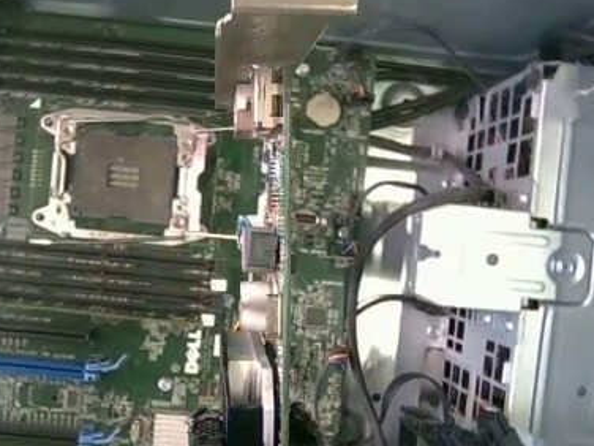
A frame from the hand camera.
* **the spot at (473, 143) z-depth:** 0.392 meters
* **the spot at (106, 260) z distance from camera:** 0.356 meters
* **measured depth of the spot at (65, 247):** 0.353 meters
* **depth at the spot at (449, 22):** 0.332 meters
* **measured depth of the spot at (169, 264):** 0.362 meters
* **viewer distance to the spot at (3, 269):** 0.348 meters
* **depth to the spot at (460, 380):** 0.370 meters
